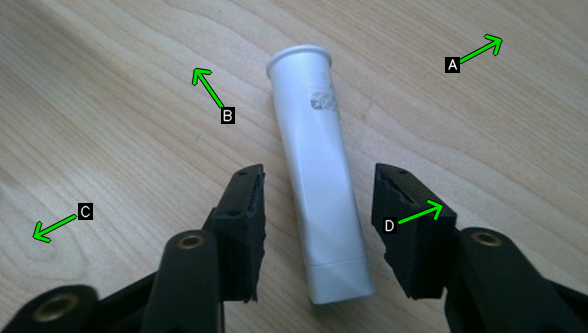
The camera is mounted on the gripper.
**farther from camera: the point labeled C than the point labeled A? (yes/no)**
No.

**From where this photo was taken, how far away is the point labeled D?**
Relative to the camera, the point labeled D sits at a depth of 6.9 cm.

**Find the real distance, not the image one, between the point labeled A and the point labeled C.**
The Euclidean distance from the point labeled A to the point labeled C measures 21.9 cm.

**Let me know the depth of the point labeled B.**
The camera's distance to the point labeled B comes out to 13.4 cm.

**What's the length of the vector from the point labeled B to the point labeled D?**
As the crow flies, the point labeled B to the point labeled D is 11.3 cm.

